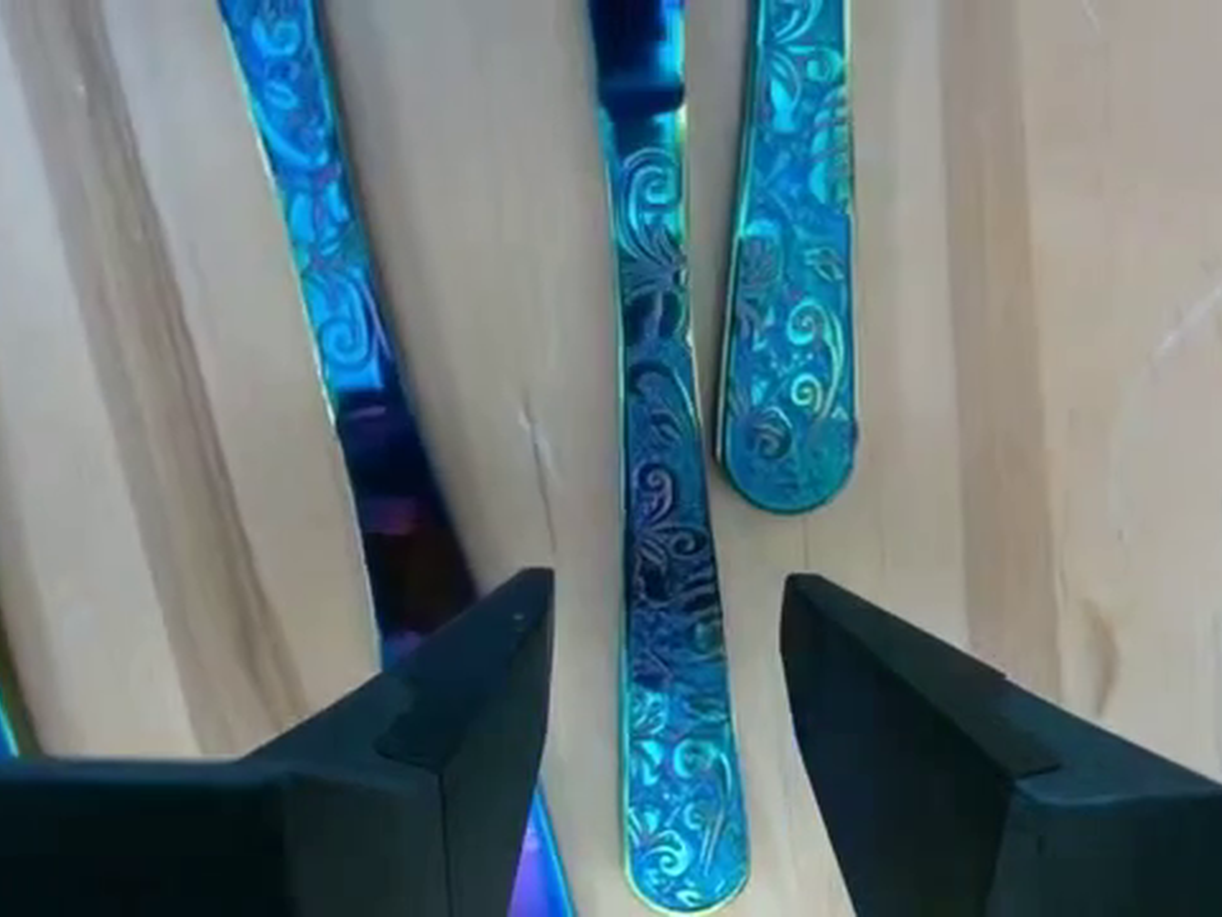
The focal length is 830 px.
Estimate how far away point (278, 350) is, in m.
0.116
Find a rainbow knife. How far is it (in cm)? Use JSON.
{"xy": [681, 765], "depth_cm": 12.0}
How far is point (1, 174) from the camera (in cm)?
11.6
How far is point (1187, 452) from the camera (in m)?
0.120
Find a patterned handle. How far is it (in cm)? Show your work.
Pixel: (787, 419)
Opposite edges: (734, 255), (849, 255)
Size in pixels = 849 - 734 = 115 px
Physical size ~ 1.6 cm
Depth = focal length * physical size / size in pixels = 830 * 1.6 / 115 = 11.5 cm
